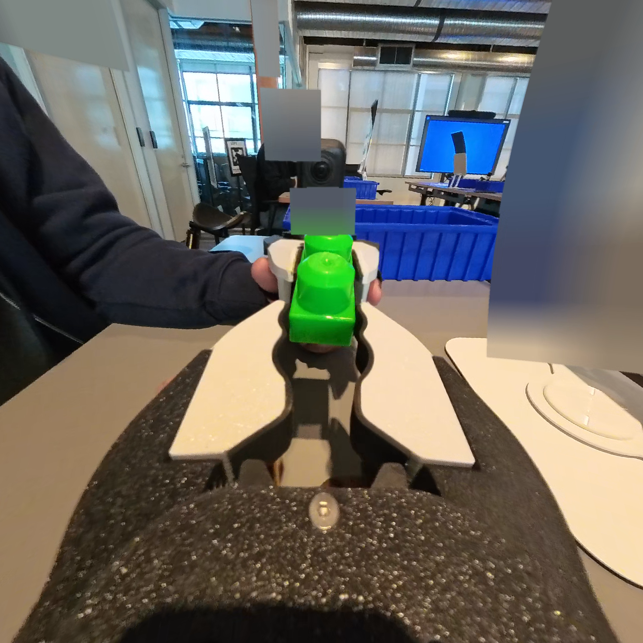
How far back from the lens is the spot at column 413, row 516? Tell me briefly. Estimated at 2.0 inches.
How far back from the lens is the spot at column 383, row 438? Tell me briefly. Estimated at 2.7 inches.
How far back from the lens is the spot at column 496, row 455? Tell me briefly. Estimated at 2.5 inches.
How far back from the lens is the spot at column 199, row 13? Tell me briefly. Estimated at 125.5 inches.
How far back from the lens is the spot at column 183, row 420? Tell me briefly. Estimated at 2.7 inches.
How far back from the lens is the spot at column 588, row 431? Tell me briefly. Estimated at 8.2 inches.
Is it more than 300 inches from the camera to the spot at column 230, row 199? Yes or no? no
